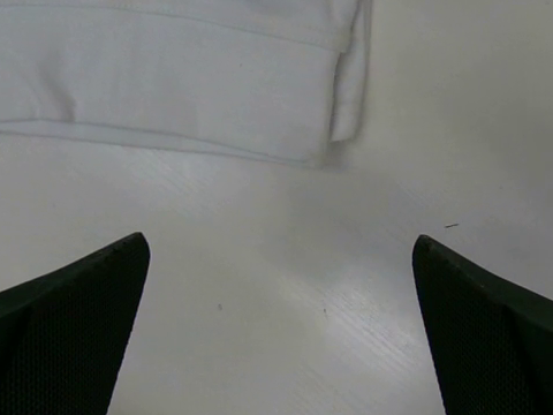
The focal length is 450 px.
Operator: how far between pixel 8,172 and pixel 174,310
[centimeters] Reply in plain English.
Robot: The segment joining pixel 8,172 and pixel 174,310 has a length of 14.6 centimeters.
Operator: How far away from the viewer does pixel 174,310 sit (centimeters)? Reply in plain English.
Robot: The camera sees pixel 174,310 at a depth of 32.2 centimeters.
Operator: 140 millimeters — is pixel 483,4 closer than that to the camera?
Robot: no
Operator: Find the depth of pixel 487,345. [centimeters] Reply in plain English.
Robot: The distance from the camera to pixel 487,345 is 8.9 centimeters.
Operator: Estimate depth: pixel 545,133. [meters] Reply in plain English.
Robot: The distance between the lens and pixel 545,133 is 0.235 meters.
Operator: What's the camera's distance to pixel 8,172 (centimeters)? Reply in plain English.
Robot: From the viewpoint of this photo, pixel 8,172 is 31.1 centimeters away.
